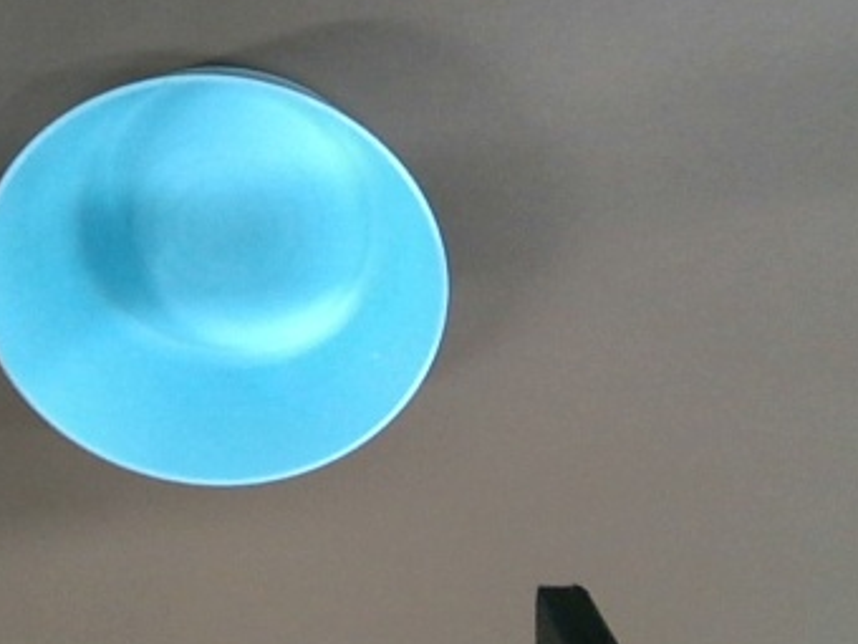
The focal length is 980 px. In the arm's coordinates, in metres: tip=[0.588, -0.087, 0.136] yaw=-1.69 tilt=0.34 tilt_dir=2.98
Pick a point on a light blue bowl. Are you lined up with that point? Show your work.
Light blue bowl: at (215, 266)
Where the gripper would land: (280, 239)
Error right in the image ≈ -0.019 m
Error up in the image ≈ -0.008 m
Image right, in the arm's axes = (cos(yaw), sin(yaw)) = (cos(-1.69), sin(-1.69)) = (-0.119, -0.993)
Image up, in the arm's axes = (-sin(yaw), cos(yaw)) = (0.993, -0.119)
Move = error right · image right + error up · image up = -0.019 · (-0.119, -0.993) + (-0.008) · (0.993, -0.119) = (-0.006, 0.020) m
Goal = tip + move = (0.588, -0.087) + (-0.006, 0.020) = (0.582, -0.067) m
Length of the move = √((-0.006)² + 0.020²) = 0.021 m
Lined up (within 0.02 m)? 0.021 ≥ 0.02, so no
